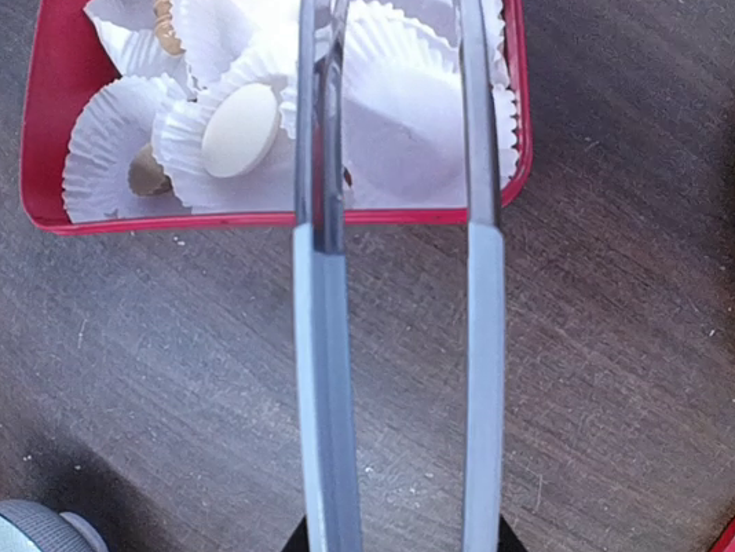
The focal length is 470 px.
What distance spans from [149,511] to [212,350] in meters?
0.114

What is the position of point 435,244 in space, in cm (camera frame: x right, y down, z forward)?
(2.6, -1.2, 17.9)

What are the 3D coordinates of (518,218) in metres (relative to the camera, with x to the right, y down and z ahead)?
(0.058, -0.022, 0.172)

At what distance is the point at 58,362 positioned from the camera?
22.1 centimetres

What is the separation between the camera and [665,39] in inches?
5.96

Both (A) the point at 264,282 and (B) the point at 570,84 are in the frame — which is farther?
(A) the point at 264,282

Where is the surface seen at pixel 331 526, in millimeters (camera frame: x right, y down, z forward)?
(-6, 38, 63)

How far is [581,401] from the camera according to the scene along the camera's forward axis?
0.174m

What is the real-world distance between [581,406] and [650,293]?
0.055 m

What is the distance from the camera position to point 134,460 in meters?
0.218

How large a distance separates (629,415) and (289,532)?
16.8 centimetres

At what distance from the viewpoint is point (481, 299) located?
0.063m

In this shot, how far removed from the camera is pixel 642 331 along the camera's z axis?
167mm

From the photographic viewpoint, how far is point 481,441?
0.199 feet

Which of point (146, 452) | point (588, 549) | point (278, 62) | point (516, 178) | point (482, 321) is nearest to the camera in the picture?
point (482, 321)

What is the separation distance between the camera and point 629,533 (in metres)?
0.175

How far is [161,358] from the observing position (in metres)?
0.206

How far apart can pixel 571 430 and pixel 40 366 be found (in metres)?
0.282

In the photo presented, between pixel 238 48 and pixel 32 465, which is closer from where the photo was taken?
pixel 238 48

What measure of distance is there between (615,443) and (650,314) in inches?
2.30

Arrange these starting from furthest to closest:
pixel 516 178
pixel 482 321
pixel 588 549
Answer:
pixel 588 549, pixel 516 178, pixel 482 321

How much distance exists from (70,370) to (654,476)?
30.1 centimetres

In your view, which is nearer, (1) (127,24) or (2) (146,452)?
(1) (127,24)
